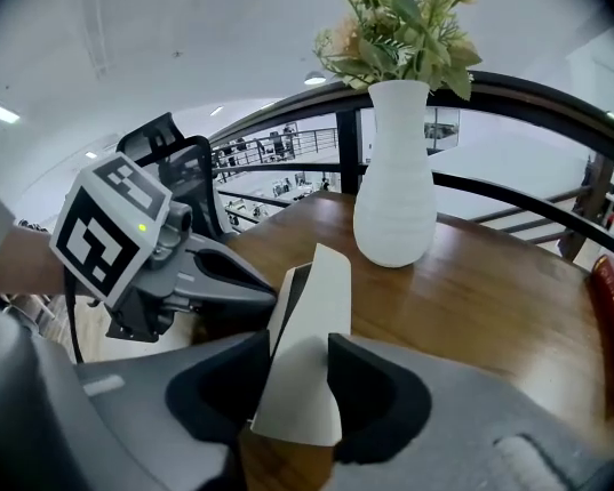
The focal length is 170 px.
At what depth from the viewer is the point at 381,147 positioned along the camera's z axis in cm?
16.2

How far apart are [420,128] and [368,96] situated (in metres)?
0.312

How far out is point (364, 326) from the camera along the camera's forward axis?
160mm

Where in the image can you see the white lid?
(309, 318)

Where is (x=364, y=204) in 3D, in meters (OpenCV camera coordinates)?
(0.067, -0.048, 0.200)

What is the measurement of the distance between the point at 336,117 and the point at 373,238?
40.1 centimetres

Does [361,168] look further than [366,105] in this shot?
Yes

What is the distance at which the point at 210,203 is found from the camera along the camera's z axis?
26.36 inches

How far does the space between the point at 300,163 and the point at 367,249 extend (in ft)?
1.675

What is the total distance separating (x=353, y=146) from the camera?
0.433 metres

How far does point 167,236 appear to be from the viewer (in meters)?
0.117

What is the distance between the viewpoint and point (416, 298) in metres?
0.172

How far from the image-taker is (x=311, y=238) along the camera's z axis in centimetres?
30.0

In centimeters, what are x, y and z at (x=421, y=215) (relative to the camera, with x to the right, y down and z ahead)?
(11.9, -3.2, 16.5)

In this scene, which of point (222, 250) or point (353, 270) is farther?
point (353, 270)

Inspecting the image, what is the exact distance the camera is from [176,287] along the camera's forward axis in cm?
10.7

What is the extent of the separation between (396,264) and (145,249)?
0.238 meters

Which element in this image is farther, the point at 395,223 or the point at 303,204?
the point at 303,204
